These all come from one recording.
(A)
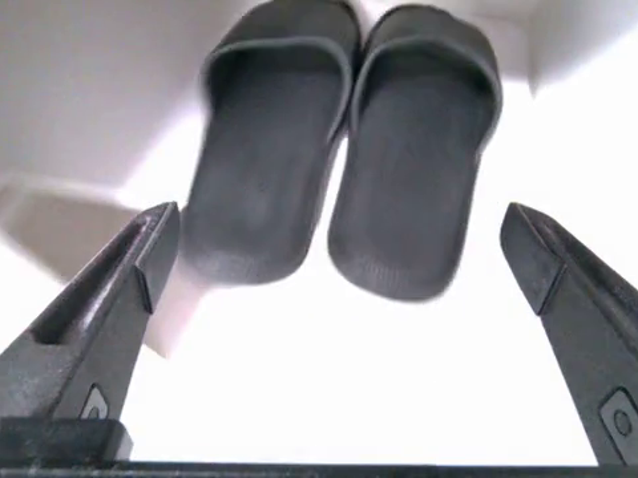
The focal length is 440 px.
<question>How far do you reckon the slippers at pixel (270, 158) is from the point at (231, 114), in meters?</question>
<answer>0.028 m</answer>
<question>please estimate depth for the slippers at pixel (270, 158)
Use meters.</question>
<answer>0.199 m</answer>
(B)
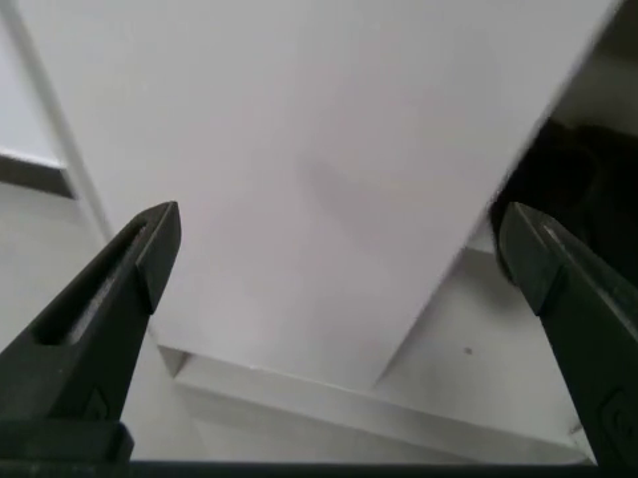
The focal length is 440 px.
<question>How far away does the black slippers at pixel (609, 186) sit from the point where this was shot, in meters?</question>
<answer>0.318 m</answer>
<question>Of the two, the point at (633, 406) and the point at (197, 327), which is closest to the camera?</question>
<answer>the point at (633, 406)</answer>
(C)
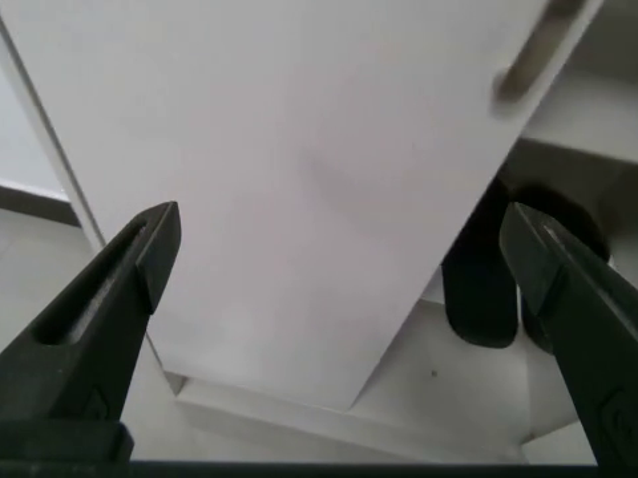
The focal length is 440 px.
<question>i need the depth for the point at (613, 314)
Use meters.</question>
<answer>0.084 m</answer>
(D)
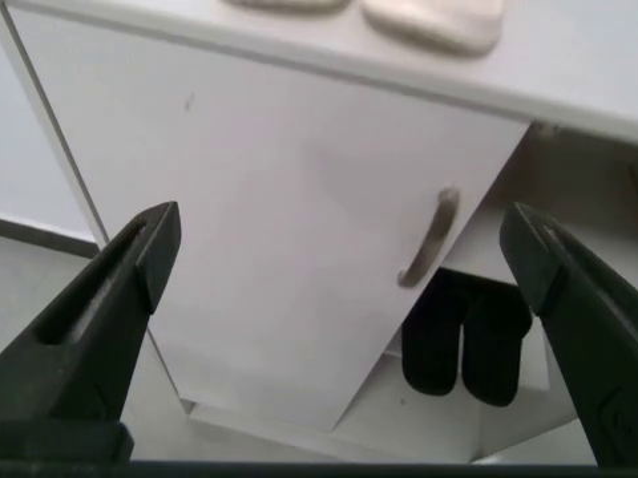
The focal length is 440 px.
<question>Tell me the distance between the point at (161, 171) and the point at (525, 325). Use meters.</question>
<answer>0.408 m</answer>
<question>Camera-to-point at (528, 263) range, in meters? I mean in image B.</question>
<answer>0.114 m</answer>
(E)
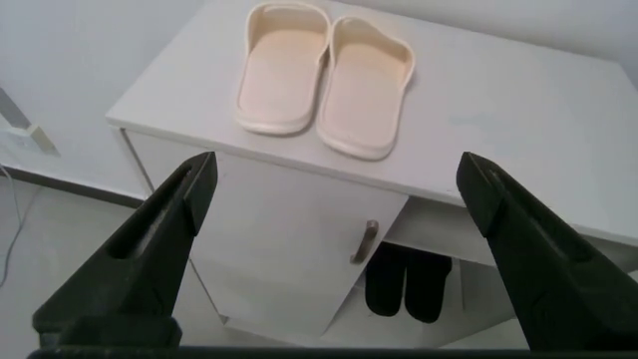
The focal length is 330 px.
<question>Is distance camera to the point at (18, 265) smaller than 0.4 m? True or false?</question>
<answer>false</answer>
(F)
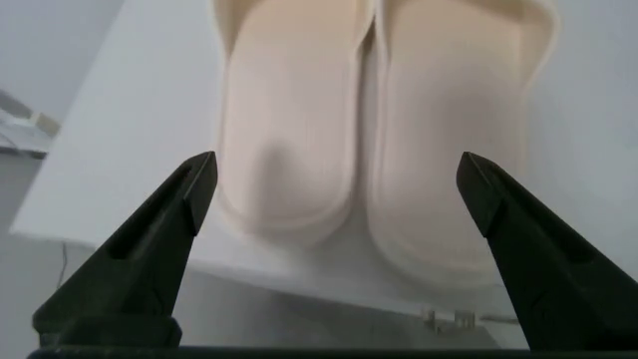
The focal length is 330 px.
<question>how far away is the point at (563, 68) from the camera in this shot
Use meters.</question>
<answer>0.184 m</answer>
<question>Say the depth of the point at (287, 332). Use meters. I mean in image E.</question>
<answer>0.678 m</answer>
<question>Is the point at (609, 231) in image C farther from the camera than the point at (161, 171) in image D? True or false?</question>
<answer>true</answer>
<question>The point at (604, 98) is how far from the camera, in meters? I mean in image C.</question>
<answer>0.244 m</answer>
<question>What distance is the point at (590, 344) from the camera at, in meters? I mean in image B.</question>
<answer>0.090 m</answer>
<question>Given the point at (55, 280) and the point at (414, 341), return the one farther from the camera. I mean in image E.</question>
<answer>the point at (55, 280)</answer>
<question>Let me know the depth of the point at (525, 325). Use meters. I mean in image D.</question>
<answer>0.475 m</answer>
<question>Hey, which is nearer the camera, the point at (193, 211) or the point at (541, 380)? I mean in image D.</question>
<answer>the point at (193, 211)</answer>
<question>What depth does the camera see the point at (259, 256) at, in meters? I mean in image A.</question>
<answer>0.186 m</answer>
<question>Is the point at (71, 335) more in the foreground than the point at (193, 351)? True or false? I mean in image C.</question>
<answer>true</answer>
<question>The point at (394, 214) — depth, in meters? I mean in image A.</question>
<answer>0.193 m</answer>
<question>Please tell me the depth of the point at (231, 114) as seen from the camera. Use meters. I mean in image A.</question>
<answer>0.202 m</answer>
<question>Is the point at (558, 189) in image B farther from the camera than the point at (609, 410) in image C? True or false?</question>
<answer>true</answer>
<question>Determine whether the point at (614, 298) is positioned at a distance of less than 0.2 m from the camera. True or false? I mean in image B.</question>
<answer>true</answer>
